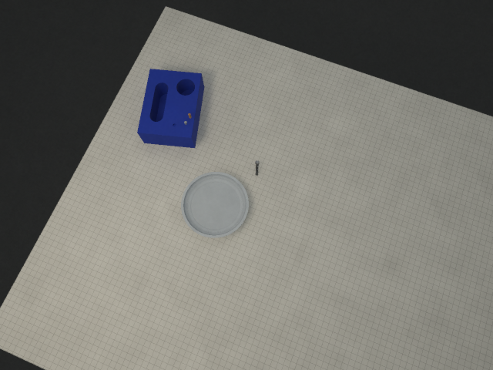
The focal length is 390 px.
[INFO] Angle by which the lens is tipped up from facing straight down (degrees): 16°
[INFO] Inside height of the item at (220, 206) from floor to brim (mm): 12 millimeters
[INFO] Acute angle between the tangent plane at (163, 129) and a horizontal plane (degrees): 0°
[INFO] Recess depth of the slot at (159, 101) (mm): 47 millimeters
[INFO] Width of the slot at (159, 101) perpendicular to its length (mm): 27 millimeters
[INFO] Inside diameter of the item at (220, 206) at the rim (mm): 126 millimeters
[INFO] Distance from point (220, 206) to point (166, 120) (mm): 204 millimeters
